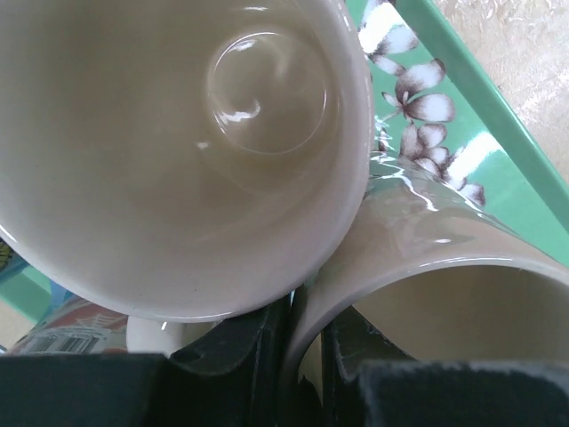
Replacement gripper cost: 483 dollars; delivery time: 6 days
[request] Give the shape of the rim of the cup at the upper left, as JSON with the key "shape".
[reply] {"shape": "round"}
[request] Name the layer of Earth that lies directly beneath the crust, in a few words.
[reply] The mantle
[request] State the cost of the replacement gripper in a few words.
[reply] 483 dollars
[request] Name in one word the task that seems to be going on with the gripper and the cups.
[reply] Grasping
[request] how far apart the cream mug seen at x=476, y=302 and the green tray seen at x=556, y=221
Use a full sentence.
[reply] Measured in 3D, the distance from the cream mug seen at x=476, y=302 to the green tray seen at x=556, y=221 is 11.9 cm.
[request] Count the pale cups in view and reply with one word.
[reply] Two
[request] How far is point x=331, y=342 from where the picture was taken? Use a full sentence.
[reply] Seen from the camera, point x=331, y=342 lies at a depth of 8.2 cm.
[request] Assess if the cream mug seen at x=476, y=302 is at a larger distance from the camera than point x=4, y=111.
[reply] Yes
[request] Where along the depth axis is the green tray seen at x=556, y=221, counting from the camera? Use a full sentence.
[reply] In this image, the depth of the green tray seen at x=556, y=221 is roughly 21.2 cm.
